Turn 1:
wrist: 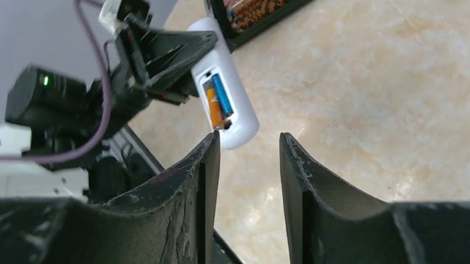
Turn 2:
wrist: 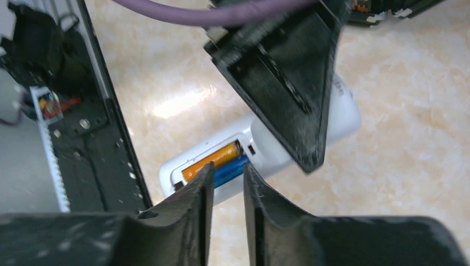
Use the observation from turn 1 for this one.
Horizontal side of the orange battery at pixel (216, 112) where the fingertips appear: right
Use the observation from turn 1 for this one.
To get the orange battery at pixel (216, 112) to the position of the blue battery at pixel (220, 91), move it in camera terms 0.3 cm right, 1.8 cm up and 0.5 cm forward.
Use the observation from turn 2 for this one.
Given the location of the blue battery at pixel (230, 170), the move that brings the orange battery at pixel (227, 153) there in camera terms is 0.2 cm right, 1.1 cm down and 0.2 cm forward.
